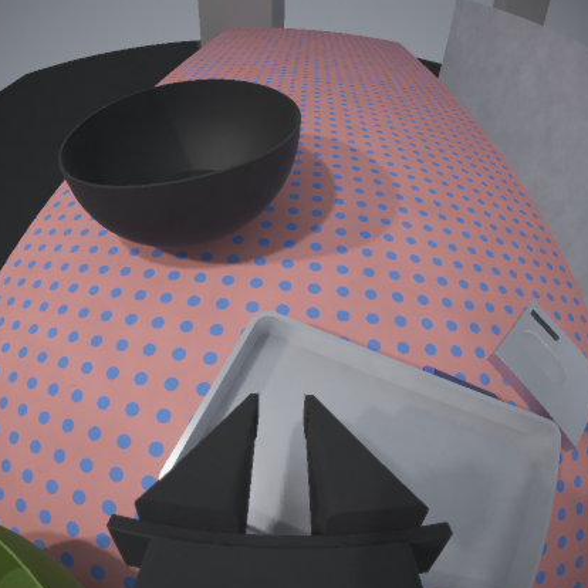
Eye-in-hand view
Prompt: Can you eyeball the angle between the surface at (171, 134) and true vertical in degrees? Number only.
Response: 26

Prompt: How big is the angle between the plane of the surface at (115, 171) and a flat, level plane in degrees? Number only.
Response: 60

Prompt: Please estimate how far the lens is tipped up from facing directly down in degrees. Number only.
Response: 36

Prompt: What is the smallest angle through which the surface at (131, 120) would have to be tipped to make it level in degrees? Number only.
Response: 82

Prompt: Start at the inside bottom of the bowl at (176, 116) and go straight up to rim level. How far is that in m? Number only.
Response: 0.107

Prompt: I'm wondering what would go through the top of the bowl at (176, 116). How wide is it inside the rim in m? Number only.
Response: 0.227

